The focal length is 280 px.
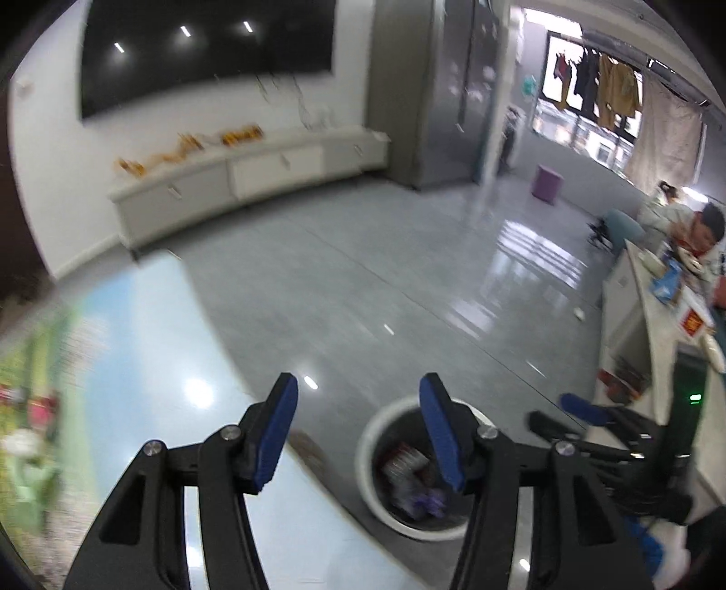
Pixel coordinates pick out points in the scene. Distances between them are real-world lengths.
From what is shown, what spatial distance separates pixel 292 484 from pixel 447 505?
0.442 metres

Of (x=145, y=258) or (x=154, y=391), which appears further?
(x=145, y=258)

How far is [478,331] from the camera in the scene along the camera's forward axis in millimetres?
954

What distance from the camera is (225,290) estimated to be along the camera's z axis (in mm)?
1001

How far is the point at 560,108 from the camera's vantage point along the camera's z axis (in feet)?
7.228

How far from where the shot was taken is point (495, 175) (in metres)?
2.761

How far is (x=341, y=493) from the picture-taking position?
536mm

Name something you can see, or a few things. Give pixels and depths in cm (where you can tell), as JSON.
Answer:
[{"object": "glossy table", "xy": [136, 341], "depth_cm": 25.3}, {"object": "person", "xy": [699, 227]}]

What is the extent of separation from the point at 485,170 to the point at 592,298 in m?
1.710

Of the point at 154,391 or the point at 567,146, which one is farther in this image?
the point at 567,146

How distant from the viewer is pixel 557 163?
2.626 m

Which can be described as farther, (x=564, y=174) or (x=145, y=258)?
(x=564, y=174)

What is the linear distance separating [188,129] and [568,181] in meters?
4.072

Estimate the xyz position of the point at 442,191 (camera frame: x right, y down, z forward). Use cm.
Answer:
(66.4, -90.8, 202.3)

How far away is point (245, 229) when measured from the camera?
1345 millimetres

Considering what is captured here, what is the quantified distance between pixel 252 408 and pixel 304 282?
1.005 metres

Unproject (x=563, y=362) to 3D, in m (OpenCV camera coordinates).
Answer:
(0.801, 0.224, 0.864)

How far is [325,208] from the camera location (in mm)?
1587
